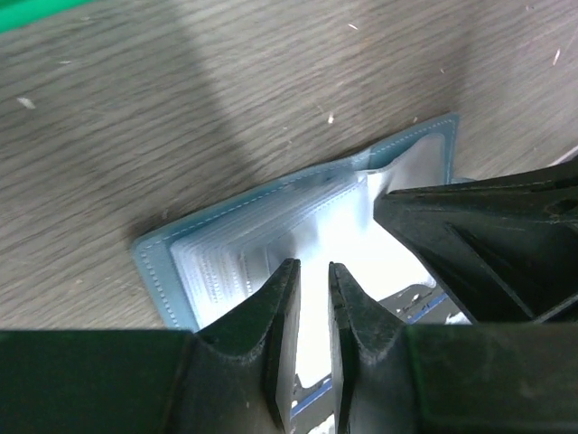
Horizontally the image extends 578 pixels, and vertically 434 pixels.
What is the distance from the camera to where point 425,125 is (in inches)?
7.06

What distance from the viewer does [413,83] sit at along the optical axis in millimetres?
162

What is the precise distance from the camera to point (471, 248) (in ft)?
0.498

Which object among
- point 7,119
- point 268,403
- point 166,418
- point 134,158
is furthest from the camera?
point 134,158

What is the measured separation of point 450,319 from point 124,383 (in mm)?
339

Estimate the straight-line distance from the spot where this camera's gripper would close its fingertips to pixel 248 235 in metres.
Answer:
0.027

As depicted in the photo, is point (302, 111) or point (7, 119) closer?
point (7, 119)

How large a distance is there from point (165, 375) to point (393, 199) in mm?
153

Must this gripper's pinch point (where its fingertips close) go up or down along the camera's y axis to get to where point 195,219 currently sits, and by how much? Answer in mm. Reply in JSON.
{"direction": "up", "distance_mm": 18}

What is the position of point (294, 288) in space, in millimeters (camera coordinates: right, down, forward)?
(2, 23, 124)

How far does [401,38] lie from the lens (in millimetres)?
146

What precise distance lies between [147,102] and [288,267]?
66 mm

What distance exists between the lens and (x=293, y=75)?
0.430 feet

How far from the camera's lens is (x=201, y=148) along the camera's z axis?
0.128 metres

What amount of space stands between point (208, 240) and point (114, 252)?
3.1 cm

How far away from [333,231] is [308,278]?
26 mm

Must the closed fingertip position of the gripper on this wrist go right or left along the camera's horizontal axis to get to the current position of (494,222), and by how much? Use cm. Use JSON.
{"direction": "right", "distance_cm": 6.9}

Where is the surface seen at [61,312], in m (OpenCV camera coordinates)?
(-0.075, 0.031, 0.133)

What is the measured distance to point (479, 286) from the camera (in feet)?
0.527

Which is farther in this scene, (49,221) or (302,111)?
(302,111)

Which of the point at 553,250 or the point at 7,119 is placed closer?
the point at 7,119

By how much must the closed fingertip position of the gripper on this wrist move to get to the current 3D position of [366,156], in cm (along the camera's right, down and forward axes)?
(2.5, -4.5, 1.8)

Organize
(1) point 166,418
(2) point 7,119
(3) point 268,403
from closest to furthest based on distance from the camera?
(1) point 166,418, (3) point 268,403, (2) point 7,119

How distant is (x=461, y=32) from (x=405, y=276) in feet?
0.443

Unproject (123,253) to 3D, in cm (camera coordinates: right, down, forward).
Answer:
(-5.5, 1.2, 13.3)

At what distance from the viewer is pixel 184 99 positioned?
0.384 ft

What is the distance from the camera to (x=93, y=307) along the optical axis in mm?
139
